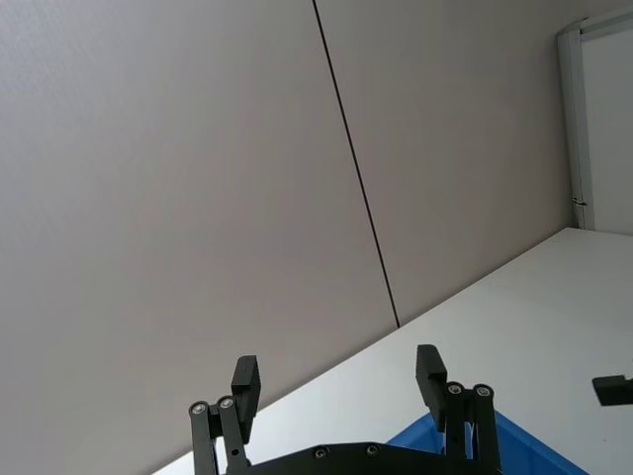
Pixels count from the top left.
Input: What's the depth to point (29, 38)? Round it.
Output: about 37 cm
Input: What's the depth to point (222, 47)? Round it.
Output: about 44 cm
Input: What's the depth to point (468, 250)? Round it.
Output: about 65 cm
